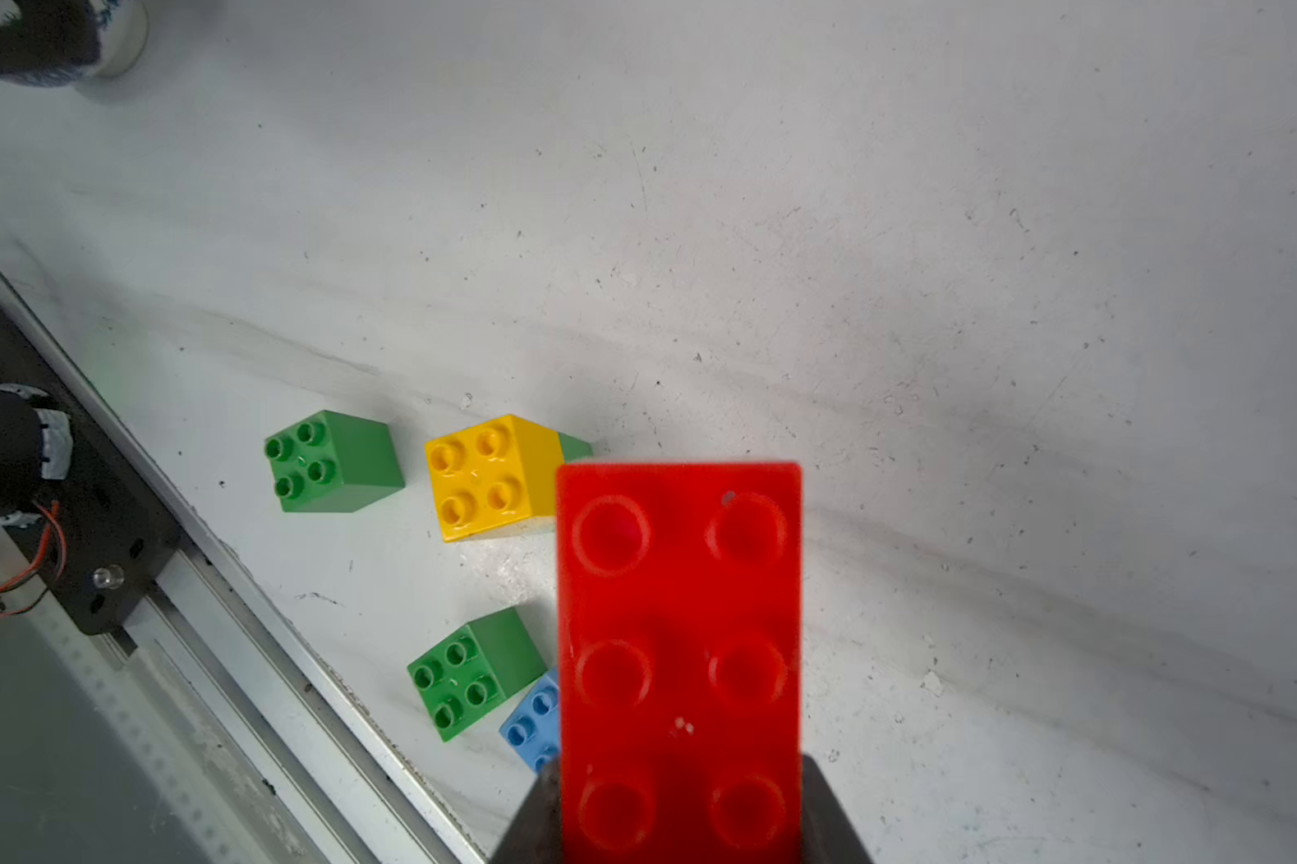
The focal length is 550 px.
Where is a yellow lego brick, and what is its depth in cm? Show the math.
Position in the image: (495, 462)
Endpoints: (490, 422), (509, 534)
Size in pixels = √((509 − 490)² + (534 − 422)²) = 114 px
Actual size ≈ 3.4 cm
Distance = focal length × actual size / size in pixels = 550 × 3.4 / 114 = 16.4 cm
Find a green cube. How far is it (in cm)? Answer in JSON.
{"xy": [331, 456], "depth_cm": 22.9}
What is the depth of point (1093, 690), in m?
0.21
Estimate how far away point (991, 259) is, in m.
0.22
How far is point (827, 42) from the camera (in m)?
0.24
